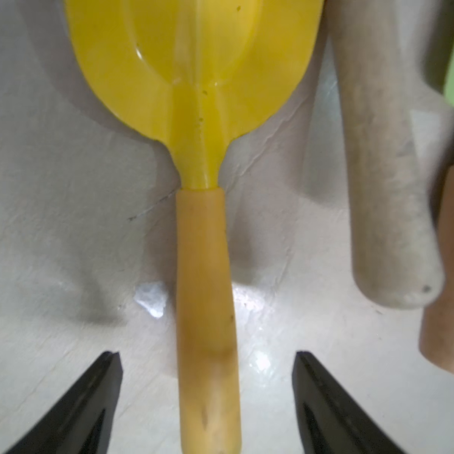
What translation, sideways and vertical only, points the jaws at the yellow shovel seen at (195, 58)? Roughly is fine.
Answer: Move the gripper 0 inches to the left and 4 inches up.
